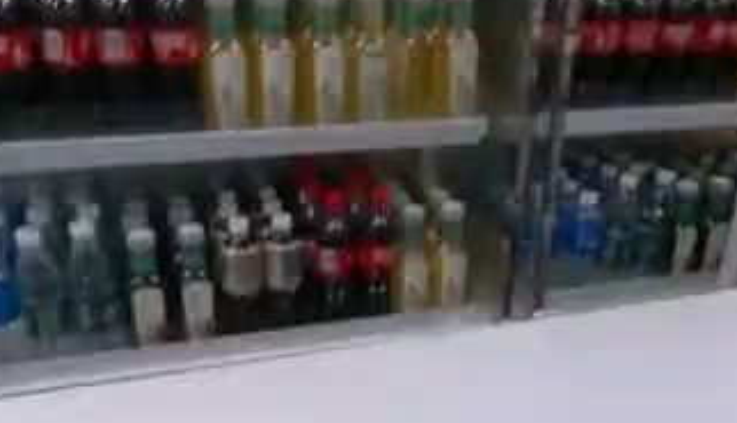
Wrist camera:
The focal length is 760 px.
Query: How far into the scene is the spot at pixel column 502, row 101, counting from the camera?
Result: 119.0 cm.
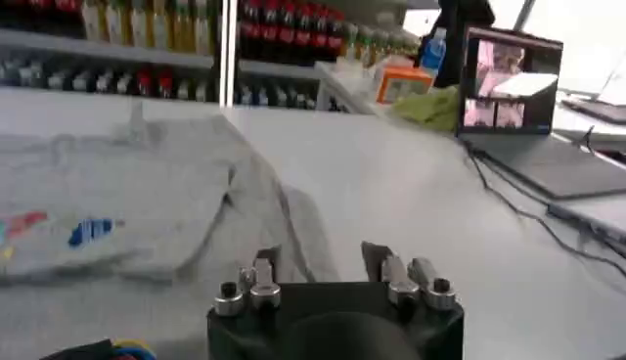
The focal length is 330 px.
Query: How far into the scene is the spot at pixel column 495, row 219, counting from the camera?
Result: 45.3 cm.
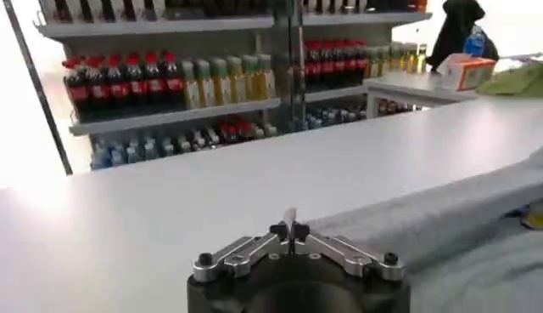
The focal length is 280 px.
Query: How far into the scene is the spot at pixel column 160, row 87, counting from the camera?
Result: 116.1 cm.
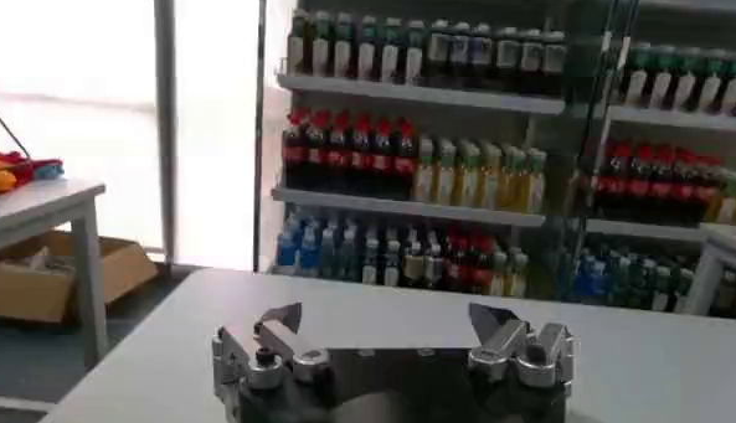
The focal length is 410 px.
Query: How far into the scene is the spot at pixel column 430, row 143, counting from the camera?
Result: 131.6 cm.
